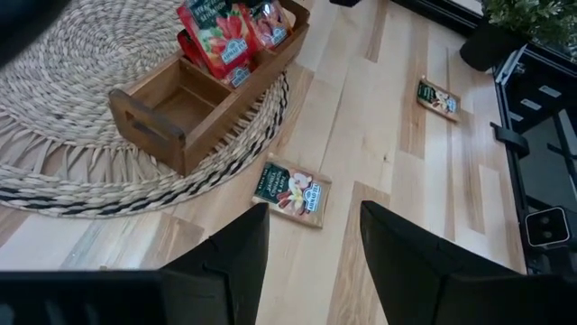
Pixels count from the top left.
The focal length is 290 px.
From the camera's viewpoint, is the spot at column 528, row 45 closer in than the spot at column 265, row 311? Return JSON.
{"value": false}
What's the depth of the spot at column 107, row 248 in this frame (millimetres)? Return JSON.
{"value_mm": 235}
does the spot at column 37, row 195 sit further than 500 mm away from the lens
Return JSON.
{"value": false}
